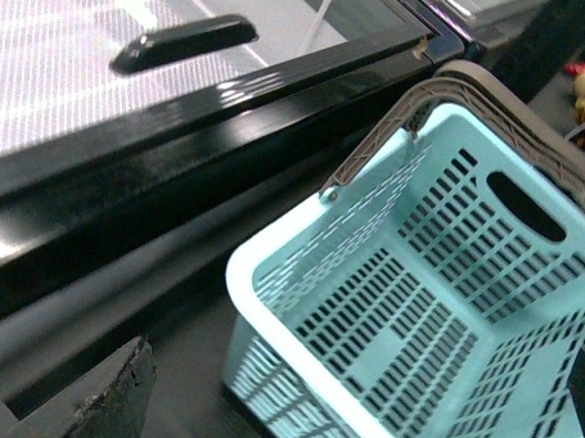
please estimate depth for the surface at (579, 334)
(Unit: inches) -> It's about 18.4in away.
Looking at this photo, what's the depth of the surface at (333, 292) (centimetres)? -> About 57.1cm from the camera.
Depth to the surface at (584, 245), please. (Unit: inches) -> 19.0in from the camera.
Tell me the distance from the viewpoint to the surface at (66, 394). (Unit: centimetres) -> 7.9cm.
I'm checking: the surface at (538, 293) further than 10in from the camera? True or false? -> True
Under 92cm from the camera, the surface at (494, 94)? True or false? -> True
